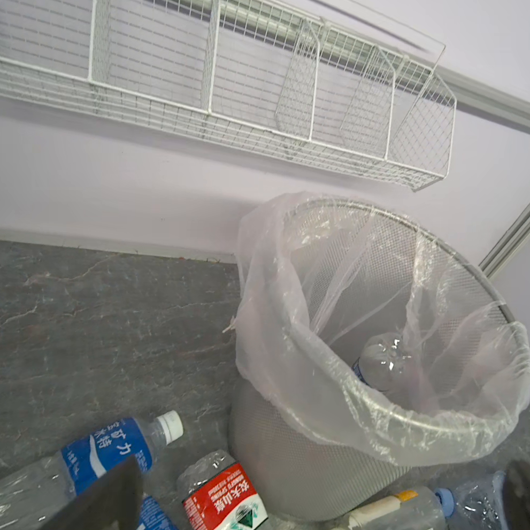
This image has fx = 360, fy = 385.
Input: Keeping the red-label bottle at (226, 502) visible while masking the blue-label bottle at (109, 453), from which side of the image should a card slide in: left or right? Return JSON.
Output: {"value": "left"}
Input: Cutting a strip off one side of this photo to lose the red-label bottle at (226, 502) but keep the blue-label bottle at (109, 453), which side should I cut, right or left? Return JSON.
Output: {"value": "right"}
Input: If a pan meant to centre the white-cap bottle at (384, 525) went the wrong way, which edge of the view would the white-cap bottle at (384, 525) drift toward, right or left? Return JSON.
Output: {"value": "right"}
